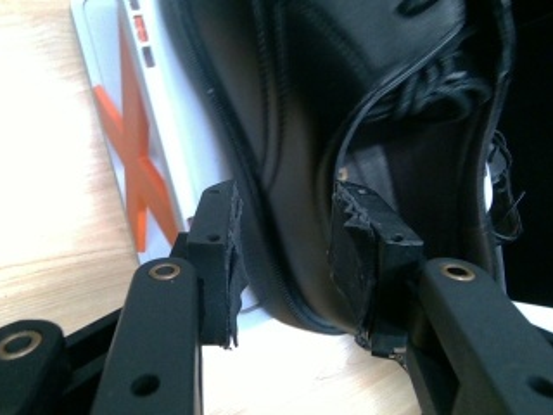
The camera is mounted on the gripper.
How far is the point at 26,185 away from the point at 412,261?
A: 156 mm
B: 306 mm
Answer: B
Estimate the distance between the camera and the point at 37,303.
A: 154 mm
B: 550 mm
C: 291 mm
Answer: C
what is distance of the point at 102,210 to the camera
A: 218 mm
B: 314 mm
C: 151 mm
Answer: B
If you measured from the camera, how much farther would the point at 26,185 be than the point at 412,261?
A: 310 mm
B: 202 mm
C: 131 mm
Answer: B
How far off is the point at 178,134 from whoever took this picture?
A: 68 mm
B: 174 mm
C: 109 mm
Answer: B
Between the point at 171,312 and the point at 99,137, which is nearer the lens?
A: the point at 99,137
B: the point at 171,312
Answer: B
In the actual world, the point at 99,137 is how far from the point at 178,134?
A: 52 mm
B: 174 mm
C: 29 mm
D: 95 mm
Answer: B
